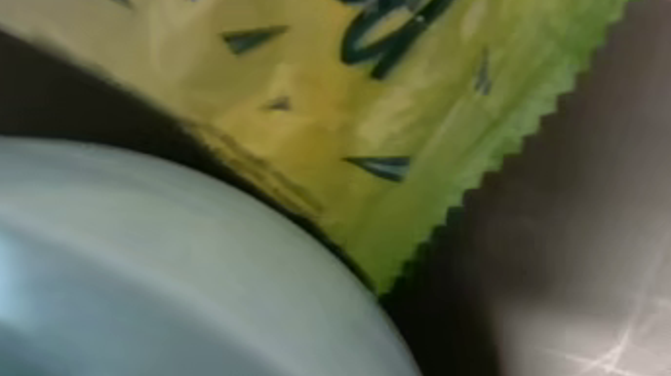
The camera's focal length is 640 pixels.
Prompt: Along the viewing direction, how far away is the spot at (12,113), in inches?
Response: Close to 3.6in.

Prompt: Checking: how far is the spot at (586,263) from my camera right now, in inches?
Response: The camera is 3.3in from the spot at (586,263).

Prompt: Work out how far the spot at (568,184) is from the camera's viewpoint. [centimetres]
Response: Approximately 8.1cm.

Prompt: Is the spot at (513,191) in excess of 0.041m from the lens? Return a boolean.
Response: True

